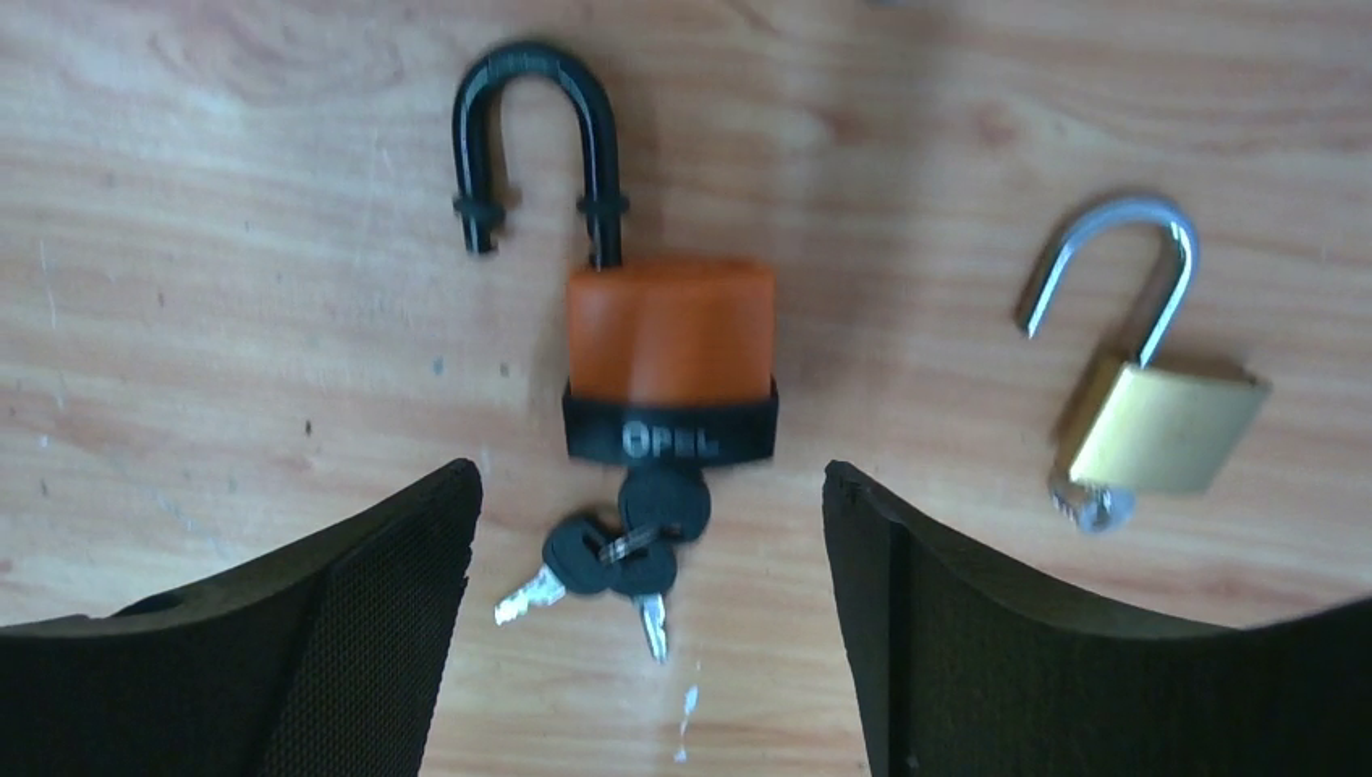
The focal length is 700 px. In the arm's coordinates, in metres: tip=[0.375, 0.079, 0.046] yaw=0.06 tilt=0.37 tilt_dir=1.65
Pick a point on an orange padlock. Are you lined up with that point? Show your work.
Orange padlock: pixel (669, 400)
Going straight down, the gripper lands at: (651, 472)
Gap right in the image ≈ 0.003 m
Gap up in the image ≈ 0.017 m
Image right, in the arm's axes = (cos(yaw), sin(yaw)) = (cos(0.06), sin(0.06)) = (0.998, 0.060)
Image up, in the arm's axes = (-sin(yaw), cos(yaw)) = (-0.060, 0.998)
Move = gap right × image right + gap up × image up = 0.003 × (0.998, 0.060) + 0.017 × (-0.060, 0.998) = (0.002, 0.017) m
Target = tip + move = (0.375, 0.079) + (0.002, 0.017) = (0.377, 0.096) m
Distance to move = √(0.002² + 0.017²) = 0.017 m
Lined up (within 0.02 m)? 0.017 < 0.02, so yes
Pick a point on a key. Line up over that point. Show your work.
Key: pixel (664, 494)
Going straight down, the gripper lands at: (651, 472)
Gap right in the image ≈ 0.002 m
Gap up in the image ≈ -0.013 m
Image right, in the arm's axes = (cos(yaw), sin(yaw)) = (cos(0.06), sin(0.06)) = (0.998, 0.060)
Image up, in the arm's axes = (-sin(yaw), cos(yaw)) = (-0.060, 0.998)
Move = gap right × image right + gap up × image up = 0.002 × (0.998, 0.060) + (-0.013) × (-0.060, 0.998) = (0.003, -0.013) m
Target = tip + move = (0.375, 0.079) + (0.003, -0.013) = (0.378, 0.066) m
Distance to move = √(0.003² + (-0.013)²) = 0.013 m
Lined up before moving (within 0.02 m)? 0.013 < 0.02, so yes
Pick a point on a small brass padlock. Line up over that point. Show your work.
Small brass padlock: pixel (1159, 420)
Going straight down, the gripper lands at: (651, 472)
Gap right in the image ≈ 0.116 m
Gap up in the image ≈ 0.004 m
Image right, in the arm's axes = (cos(yaw), sin(yaw)) = (cos(0.06), sin(0.06)) = (0.998, 0.060)
Image up, in the arm's axes = (-sin(yaw), cos(yaw)) = (-0.060, 0.998)
Move = gap right × image right + gap up × image up = 0.116 × (0.998, 0.060) + 0.004 × (-0.060, 0.998) = (0.116, 0.011) m
Target = tip + move = (0.375, 0.079) + (0.116, 0.011) = (0.491, 0.090) m
Distance to move = √(0.116² + 0.011²) = 0.117 m
Lined up before moving (within 0.02 m)? 0.117 ≥ 0.02, so no
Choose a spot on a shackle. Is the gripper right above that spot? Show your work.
Shackle: pixel (526, 57)
Going straight down, the gripper lands at: (651, 472)
Gap right in the image ≈ -0.022 m
Gap up in the image ≈ 0.080 m
Image right, in the arm's axes = (cos(yaw), sin(yaw)) = (cos(0.06), sin(0.06)) = (0.998, 0.060)
Image up, in the arm's axes = (-sin(yaw), cos(yaw)) = (-0.060, 0.998)
Move = gap right × image right + gap up × image up = -0.022 × (0.998, 0.060) + 0.080 × (-0.060, 0.998) = (-0.027, 0.079) m
Target = tip + move = (0.375, 0.079) + (-0.027, 0.079) = (0.348, 0.158) m
Distance to move = √((-0.027)² + 0.079²) = 0.083 m
Lined up (within 0.02 m)? 0.083 ≥ 0.02, so no
